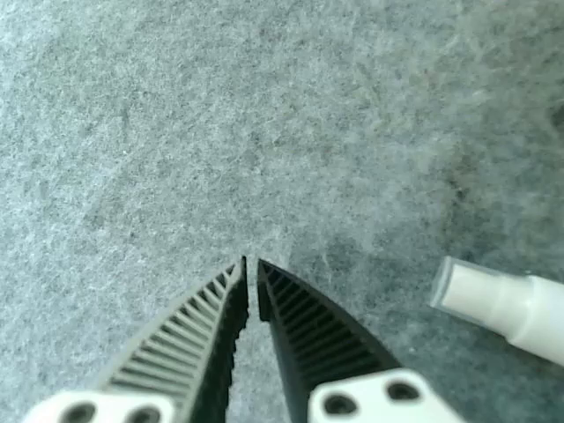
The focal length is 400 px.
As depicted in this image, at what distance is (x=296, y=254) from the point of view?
169mm

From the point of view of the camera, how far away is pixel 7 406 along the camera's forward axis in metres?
0.19

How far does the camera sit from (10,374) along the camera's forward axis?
193 mm

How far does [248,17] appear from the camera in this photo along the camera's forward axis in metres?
0.19
